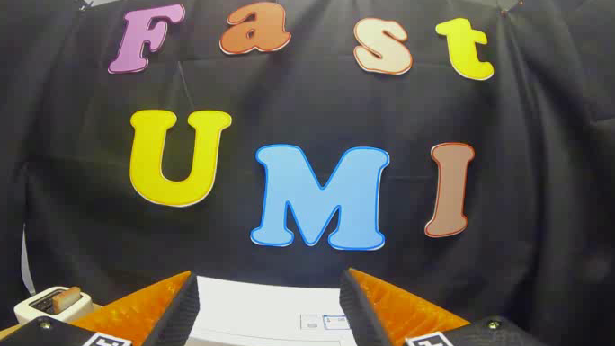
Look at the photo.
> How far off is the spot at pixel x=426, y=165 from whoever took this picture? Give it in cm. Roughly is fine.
75
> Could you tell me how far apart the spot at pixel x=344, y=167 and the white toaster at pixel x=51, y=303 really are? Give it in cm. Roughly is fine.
82
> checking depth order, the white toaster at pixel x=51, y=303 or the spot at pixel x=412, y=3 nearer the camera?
white toaster at pixel x=51, y=303
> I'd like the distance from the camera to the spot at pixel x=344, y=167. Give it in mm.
742
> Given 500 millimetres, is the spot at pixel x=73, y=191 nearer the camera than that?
No
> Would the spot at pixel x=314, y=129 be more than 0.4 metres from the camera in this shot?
Yes
